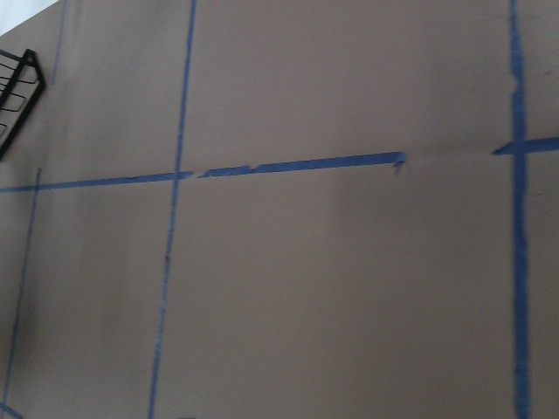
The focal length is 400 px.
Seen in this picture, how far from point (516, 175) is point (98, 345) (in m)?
0.57

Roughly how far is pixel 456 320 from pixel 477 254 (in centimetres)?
5.5

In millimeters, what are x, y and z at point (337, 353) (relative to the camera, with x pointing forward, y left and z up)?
(371, -52, -134)

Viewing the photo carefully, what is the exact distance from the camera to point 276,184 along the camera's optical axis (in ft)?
1.45

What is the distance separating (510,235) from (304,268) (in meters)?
0.18

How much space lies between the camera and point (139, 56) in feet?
2.08

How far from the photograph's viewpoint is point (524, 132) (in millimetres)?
310

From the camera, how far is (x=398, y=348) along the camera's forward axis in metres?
0.34

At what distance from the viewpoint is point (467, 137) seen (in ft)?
1.10

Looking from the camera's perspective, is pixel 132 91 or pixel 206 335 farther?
pixel 132 91

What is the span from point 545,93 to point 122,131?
55.3 centimetres

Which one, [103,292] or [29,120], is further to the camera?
[29,120]

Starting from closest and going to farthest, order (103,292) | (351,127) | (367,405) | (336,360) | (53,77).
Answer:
(367,405), (336,360), (351,127), (103,292), (53,77)

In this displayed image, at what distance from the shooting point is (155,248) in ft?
1.78

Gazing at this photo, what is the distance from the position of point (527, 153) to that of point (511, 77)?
6.5 centimetres

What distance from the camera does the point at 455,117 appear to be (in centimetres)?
34.2

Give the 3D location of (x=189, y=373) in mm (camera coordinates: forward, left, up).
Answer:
(473, 107, -193)

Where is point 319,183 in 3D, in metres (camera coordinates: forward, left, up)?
(0.410, -0.039, 0.025)

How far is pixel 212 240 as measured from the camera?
1.584 ft

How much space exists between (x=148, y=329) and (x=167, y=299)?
5.3 centimetres

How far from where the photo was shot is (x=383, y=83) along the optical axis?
15.18 inches

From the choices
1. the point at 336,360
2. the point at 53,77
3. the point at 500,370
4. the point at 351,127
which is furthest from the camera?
the point at 53,77

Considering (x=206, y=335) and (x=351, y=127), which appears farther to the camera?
(x=206, y=335)
